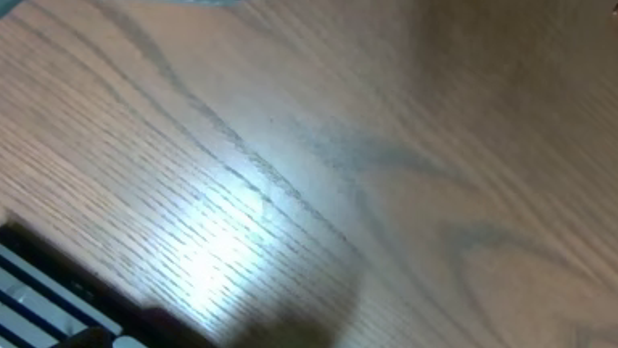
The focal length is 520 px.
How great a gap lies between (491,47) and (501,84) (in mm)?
23

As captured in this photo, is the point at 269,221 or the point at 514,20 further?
the point at 269,221

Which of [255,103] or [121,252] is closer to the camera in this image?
[255,103]

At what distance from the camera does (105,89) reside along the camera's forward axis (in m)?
0.343

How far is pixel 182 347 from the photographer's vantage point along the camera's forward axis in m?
0.367

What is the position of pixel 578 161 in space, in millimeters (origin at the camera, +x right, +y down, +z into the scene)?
(171, -8, 315)

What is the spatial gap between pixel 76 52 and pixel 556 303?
1.144 ft

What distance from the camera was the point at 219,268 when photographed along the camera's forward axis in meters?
0.355

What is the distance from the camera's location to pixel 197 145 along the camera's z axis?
0.342 metres

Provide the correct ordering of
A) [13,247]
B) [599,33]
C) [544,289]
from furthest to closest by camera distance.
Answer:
[13,247] → [544,289] → [599,33]

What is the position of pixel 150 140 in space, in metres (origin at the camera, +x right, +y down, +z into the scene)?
(-0.100, -0.021, 0.346)

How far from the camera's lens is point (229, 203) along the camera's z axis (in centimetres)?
34.7

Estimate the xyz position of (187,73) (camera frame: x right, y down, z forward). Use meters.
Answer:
(-0.074, -0.063, 0.335)

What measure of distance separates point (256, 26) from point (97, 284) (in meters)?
0.202

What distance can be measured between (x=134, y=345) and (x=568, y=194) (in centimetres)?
29.2

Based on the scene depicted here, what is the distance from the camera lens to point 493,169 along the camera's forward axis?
32.2cm

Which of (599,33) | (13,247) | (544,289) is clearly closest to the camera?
(599,33)

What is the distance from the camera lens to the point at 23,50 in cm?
34.5

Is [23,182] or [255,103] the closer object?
[255,103]

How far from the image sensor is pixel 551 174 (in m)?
0.318

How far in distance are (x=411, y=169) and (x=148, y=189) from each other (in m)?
0.170

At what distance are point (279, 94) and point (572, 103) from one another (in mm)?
183

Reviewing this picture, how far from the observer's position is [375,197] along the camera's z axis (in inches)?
13.16
